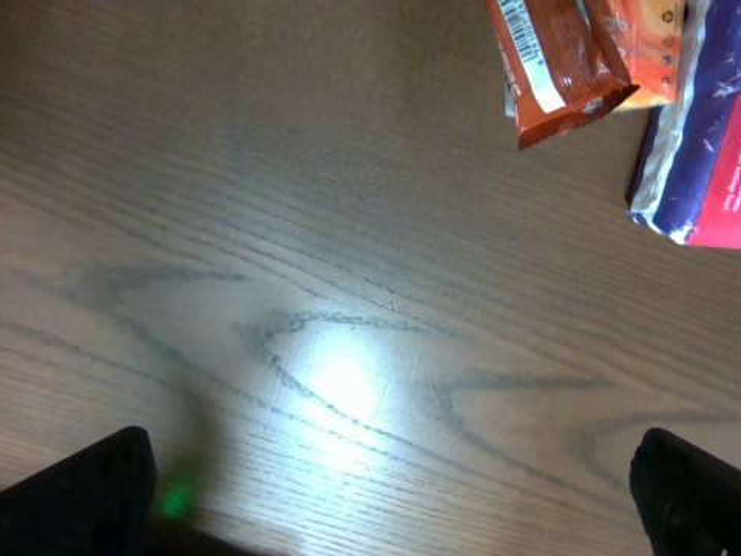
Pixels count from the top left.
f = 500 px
Point to a small orange packet. It may not be in the frame, in which case answer 'n/a'.
(571,62)

